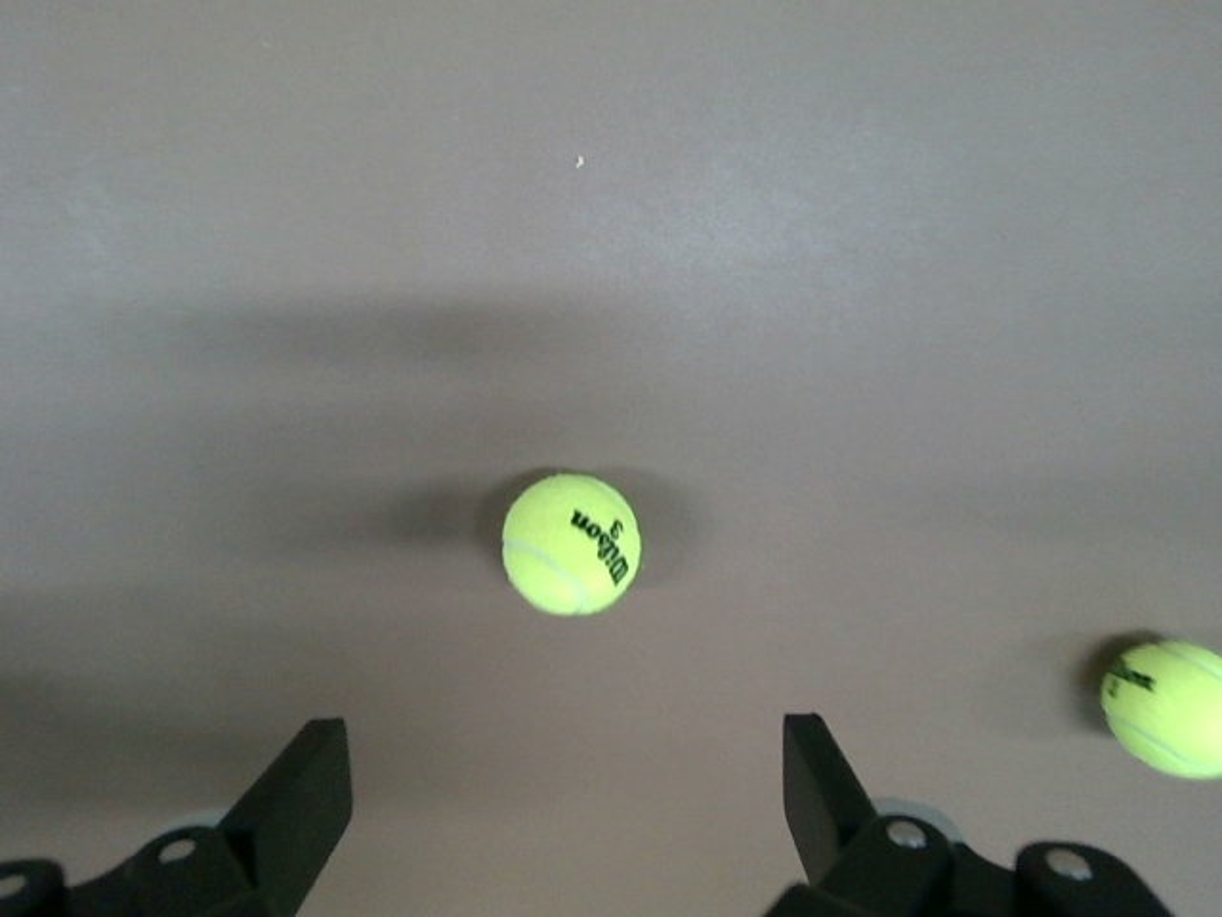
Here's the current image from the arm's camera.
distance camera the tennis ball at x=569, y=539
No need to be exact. 34 centimetres
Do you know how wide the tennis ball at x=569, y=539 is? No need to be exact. 6 centimetres
